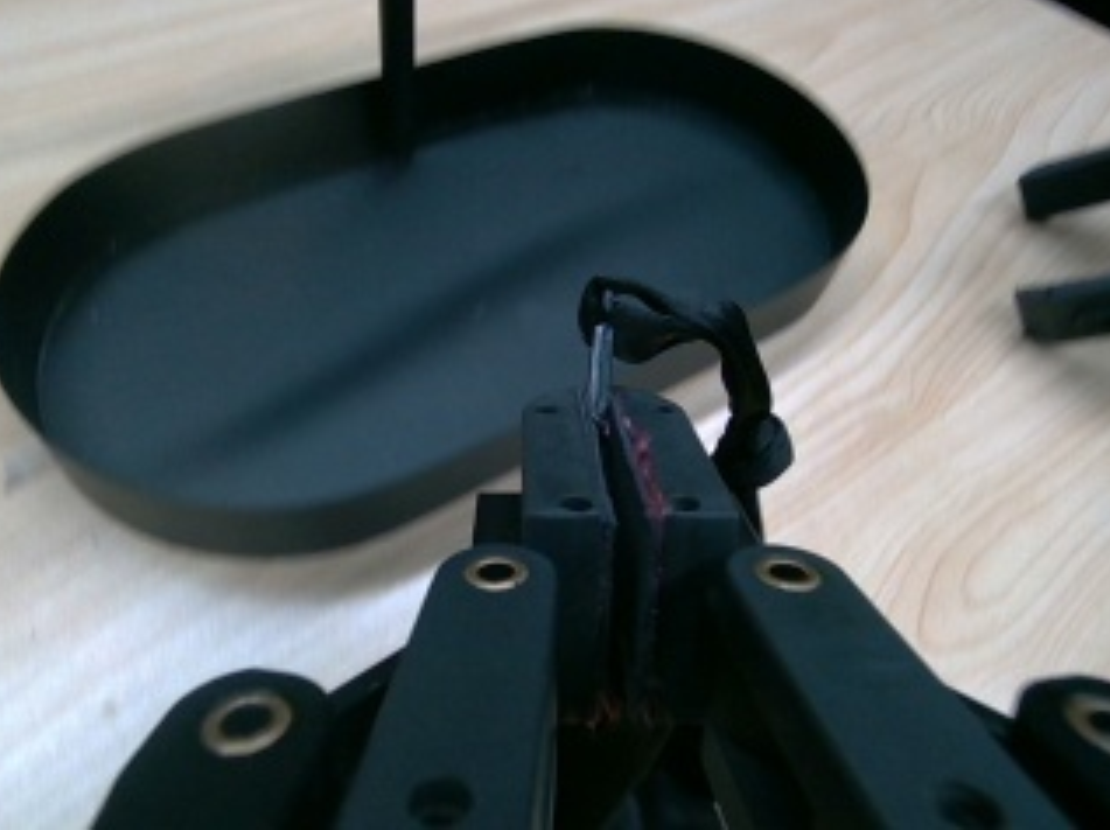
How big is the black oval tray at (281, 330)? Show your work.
Actual size ≈ 29.6 cm
Opposite edges: (25, 418), (846, 144)
Apparent size = √((846 − 25)² + (418 − 144)²) = 866 px
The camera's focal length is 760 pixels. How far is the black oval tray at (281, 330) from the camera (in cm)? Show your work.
Distance from the camera = focal length × actual size / apparent size = 760 × 29.6 / 866 = 26.0 cm
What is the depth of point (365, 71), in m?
0.332
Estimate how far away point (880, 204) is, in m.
0.318
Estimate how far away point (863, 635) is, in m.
0.063
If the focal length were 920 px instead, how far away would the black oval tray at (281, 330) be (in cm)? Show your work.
Distance from the camera = focal length × actual size / apparent size = 920 × 29.6 / 866 = 31.4 cm
